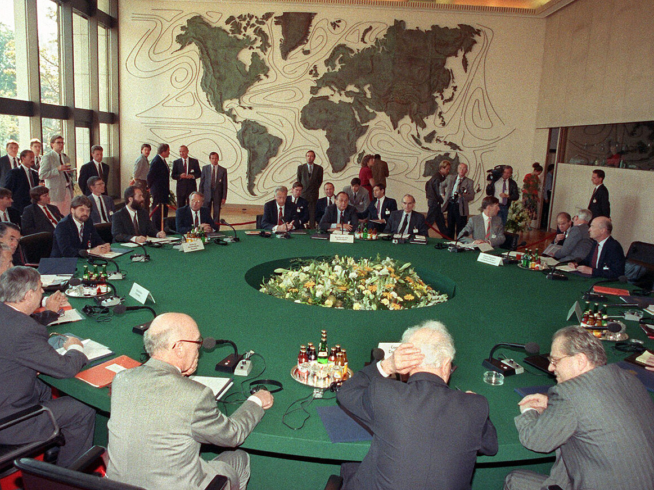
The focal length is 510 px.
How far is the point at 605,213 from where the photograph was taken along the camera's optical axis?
9390 mm

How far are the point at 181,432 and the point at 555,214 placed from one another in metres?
12.3

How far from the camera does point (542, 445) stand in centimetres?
216

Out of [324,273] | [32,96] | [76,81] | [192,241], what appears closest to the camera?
[324,273]

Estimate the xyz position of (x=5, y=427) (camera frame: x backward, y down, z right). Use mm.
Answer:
(-2369, 873, -1535)

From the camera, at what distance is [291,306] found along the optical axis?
4071 mm

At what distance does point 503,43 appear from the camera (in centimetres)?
1295

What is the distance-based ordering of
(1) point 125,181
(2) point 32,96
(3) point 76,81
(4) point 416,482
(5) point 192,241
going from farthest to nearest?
(1) point 125,181, (3) point 76,81, (2) point 32,96, (5) point 192,241, (4) point 416,482

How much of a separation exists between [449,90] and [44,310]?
11633 mm

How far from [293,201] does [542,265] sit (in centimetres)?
389

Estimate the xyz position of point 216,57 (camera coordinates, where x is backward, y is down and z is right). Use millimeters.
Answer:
(-12803, -4703, -2795)

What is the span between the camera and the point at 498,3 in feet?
41.4

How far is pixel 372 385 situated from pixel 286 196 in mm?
6069

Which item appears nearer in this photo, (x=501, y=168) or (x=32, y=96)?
(x=32, y=96)

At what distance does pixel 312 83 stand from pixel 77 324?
421 inches

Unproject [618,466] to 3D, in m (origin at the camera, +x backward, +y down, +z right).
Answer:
(-1.97, 0.84, 1.10)

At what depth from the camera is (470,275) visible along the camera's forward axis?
212 inches

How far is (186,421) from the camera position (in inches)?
73.8

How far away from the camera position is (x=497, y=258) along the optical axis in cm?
580

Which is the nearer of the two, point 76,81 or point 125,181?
point 76,81

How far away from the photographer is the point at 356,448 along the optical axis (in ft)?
7.41

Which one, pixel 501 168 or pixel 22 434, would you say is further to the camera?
pixel 501 168

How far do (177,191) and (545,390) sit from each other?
31.9 ft
